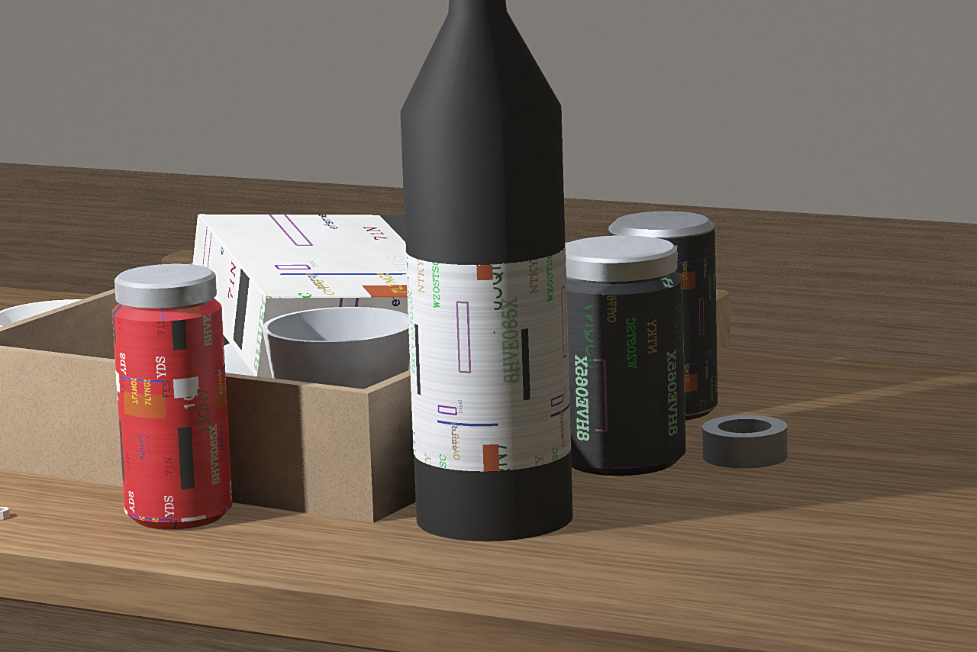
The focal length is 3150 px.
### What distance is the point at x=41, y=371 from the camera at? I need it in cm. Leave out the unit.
187

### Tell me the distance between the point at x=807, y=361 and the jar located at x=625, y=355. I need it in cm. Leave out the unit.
31

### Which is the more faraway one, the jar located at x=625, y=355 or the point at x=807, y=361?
point at x=807, y=361

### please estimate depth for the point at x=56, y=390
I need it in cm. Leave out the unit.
187

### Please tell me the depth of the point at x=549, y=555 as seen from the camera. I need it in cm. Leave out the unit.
170

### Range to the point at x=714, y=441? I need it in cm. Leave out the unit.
186

